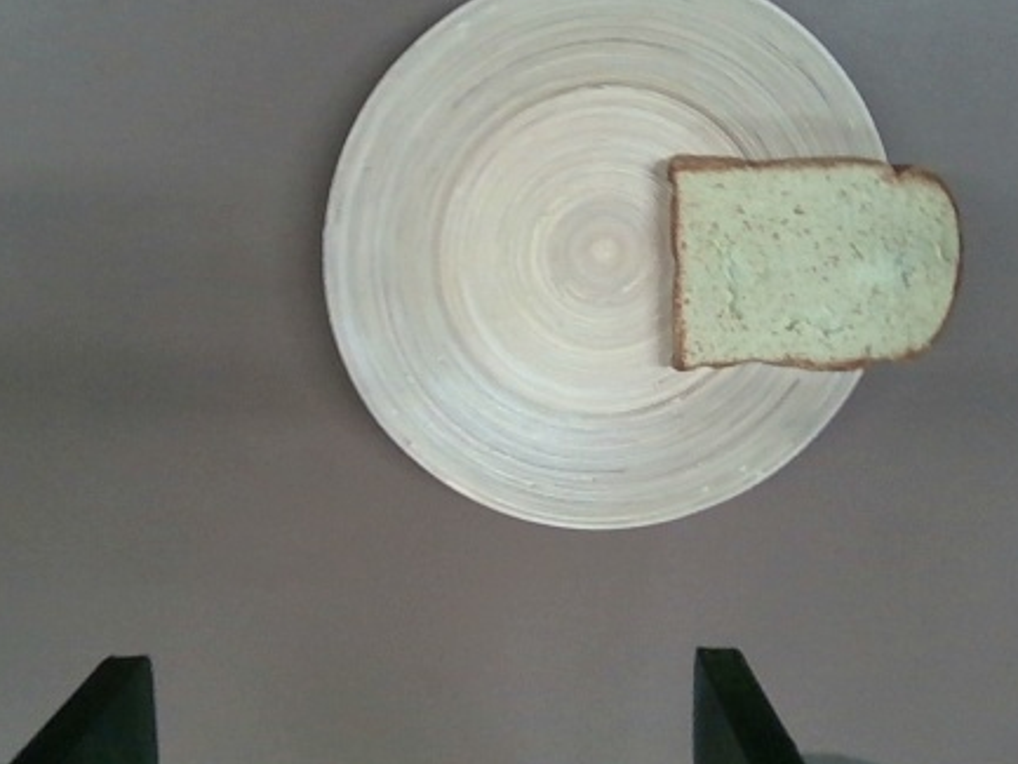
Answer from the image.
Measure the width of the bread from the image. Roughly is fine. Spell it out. fourteen centimetres
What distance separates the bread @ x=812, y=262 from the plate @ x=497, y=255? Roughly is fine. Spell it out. sixteen centimetres
